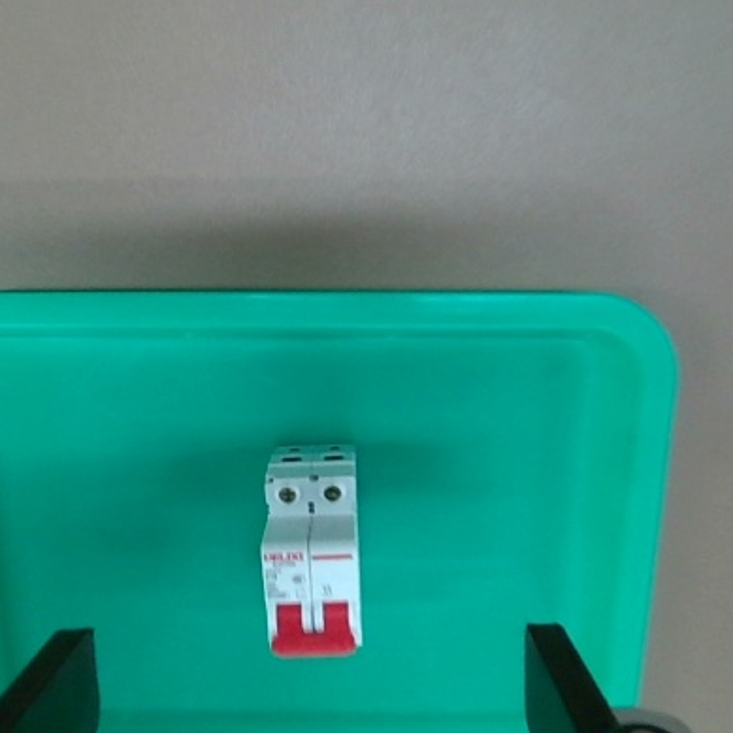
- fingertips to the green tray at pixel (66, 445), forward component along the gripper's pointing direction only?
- approx. 16.5 cm
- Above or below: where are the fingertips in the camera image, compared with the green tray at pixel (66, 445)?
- below
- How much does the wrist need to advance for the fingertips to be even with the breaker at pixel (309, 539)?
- approx. 10.5 cm
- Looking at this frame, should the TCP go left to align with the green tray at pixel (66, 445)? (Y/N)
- Y
